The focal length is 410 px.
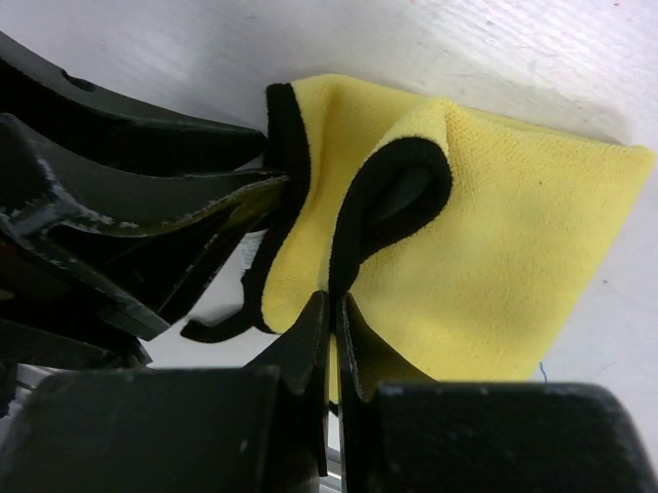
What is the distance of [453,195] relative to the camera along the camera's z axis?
0.172m

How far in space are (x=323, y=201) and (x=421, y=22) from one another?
8.2cm

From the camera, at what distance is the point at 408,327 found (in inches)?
7.82

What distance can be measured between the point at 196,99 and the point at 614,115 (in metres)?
0.176

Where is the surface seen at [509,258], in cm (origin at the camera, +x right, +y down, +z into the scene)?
(7.7, 0.2, 18.0)

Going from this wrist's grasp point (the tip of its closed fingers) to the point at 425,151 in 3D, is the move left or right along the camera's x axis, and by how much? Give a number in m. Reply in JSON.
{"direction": "right", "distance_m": 0.025}

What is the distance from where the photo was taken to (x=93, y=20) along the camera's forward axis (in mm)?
168

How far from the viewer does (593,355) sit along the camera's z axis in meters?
0.221

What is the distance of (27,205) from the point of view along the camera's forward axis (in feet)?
0.209

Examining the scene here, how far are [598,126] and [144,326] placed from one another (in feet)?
0.621

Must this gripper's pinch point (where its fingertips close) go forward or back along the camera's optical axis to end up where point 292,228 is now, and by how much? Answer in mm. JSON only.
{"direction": "forward", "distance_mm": 38}

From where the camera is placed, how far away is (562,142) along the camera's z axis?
0.158 metres

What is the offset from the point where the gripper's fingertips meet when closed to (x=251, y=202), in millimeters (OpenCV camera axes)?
(-31, -37, 3)

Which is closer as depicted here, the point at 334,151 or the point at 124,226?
the point at 124,226

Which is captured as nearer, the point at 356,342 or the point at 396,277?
the point at 356,342

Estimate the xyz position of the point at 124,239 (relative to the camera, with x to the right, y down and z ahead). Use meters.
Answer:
(-0.054, -0.003, 0.102)

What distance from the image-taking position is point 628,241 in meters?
0.186

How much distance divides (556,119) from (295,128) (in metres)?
0.108

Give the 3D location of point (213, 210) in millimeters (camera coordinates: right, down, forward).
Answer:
(-38, -13, 123)

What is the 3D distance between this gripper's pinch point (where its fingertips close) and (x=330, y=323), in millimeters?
32

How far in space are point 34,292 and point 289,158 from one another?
0.106 m

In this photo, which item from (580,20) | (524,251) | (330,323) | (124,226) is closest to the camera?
(124,226)

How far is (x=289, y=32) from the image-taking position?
6.35 inches

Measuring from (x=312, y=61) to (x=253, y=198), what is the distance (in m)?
0.064

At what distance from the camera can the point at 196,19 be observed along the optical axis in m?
0.163

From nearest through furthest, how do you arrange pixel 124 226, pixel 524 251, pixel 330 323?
pixel 124 226, pixel 330 323, pixel 524 251

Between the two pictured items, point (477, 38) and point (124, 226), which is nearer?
point (124, 226)
